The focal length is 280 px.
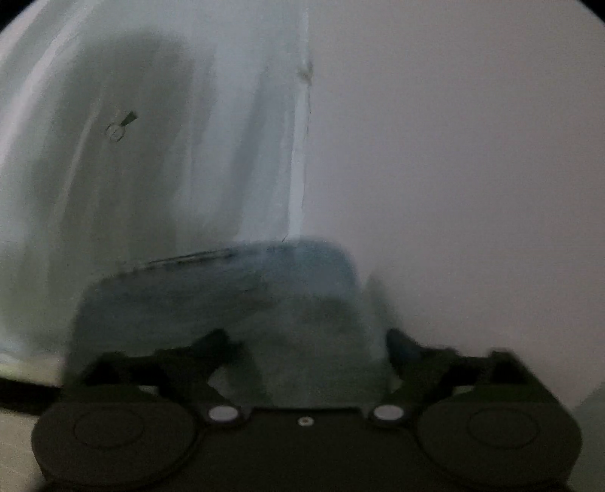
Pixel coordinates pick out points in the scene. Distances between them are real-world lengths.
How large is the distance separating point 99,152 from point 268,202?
0.942 ft

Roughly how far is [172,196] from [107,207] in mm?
110

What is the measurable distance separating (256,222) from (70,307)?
0.375 m

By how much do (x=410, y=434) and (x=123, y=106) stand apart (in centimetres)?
47.9

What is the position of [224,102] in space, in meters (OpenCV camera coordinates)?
(-0.130, -0.240, 0.363)

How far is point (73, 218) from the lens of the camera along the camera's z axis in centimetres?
32.4

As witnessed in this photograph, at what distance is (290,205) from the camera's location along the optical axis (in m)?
0.438

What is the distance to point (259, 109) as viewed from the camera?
38.5 cm

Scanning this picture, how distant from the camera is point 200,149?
0.376m

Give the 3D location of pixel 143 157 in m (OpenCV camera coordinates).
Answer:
(-0.248, -0.155, 0.346)

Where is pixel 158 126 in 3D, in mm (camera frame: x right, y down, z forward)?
(-225, -200, 340)

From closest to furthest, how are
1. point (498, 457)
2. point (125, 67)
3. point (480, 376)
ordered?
1. point (498, 457)
2. point (480, 376)
3. point (125, 67)

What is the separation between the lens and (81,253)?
0.346 m

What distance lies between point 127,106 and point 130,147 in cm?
6.6

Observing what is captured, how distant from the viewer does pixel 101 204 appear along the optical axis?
33.9cm

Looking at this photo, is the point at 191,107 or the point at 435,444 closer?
the point at 435,444

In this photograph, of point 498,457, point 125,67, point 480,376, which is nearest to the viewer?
point 498,457

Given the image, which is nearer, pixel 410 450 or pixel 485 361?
pixel 410 450

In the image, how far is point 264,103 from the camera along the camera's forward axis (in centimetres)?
38.2

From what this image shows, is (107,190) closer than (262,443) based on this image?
No

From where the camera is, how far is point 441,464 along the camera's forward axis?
38 mm

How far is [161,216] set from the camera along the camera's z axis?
0.385 meters

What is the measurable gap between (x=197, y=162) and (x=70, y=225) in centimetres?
23.7
